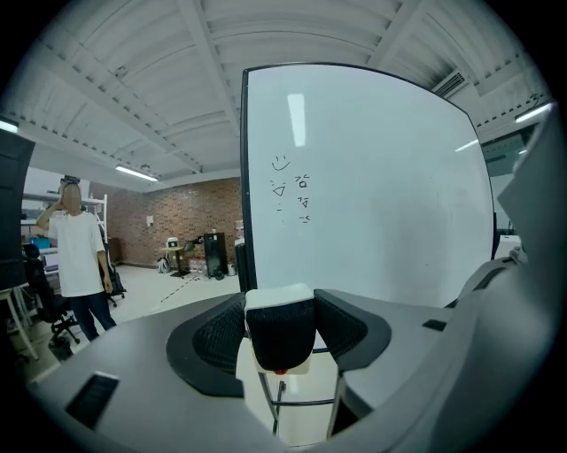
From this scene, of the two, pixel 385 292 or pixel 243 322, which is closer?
pixel 243 322

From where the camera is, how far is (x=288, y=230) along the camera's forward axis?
0.287 meters

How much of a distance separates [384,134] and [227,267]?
333.4cm

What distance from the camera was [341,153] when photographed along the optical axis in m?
0.273

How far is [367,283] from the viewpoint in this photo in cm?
27.4

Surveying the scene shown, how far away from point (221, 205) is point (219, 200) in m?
0.155

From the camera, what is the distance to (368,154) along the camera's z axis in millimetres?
266

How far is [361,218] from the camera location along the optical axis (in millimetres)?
273

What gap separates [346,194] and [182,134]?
2988 mm

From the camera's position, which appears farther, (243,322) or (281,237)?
(281,237)

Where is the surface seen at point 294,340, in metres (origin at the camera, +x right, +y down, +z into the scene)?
(0.010, 0.091, 0.085)

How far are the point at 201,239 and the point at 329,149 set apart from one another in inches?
133.18

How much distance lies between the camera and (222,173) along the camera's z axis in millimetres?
3304

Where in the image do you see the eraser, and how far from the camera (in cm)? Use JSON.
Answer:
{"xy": [279, 329], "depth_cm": 8.4}

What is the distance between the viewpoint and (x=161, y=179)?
9.937 feet

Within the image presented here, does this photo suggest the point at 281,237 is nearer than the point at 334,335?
No

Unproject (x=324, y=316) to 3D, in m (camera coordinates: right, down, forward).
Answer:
(0.028, 0.061, 0.076)

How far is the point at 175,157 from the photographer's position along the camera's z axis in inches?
91.61
